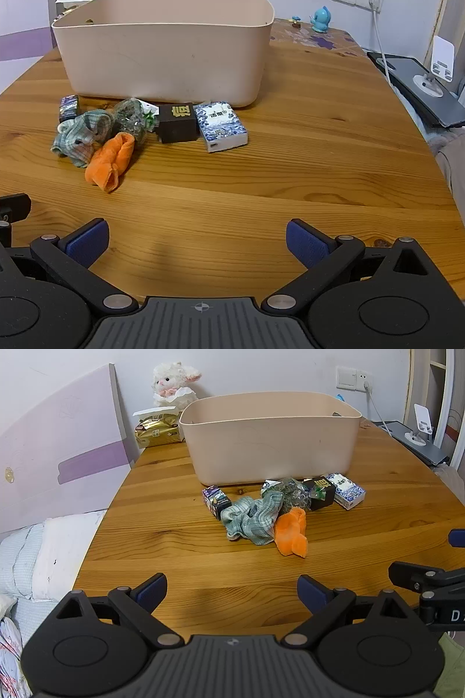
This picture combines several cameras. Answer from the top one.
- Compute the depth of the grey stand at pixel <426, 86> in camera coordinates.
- That's 0.535 m.
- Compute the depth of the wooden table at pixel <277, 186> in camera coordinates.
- That's 0.272 m.
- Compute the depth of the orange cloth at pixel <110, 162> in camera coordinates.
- That's 0.265 m.
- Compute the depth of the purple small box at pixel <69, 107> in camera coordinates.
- That's 0.331 m.
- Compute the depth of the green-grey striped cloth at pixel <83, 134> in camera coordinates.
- That's 0.261 m.
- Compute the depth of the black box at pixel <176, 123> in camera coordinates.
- That's 0.299 m.
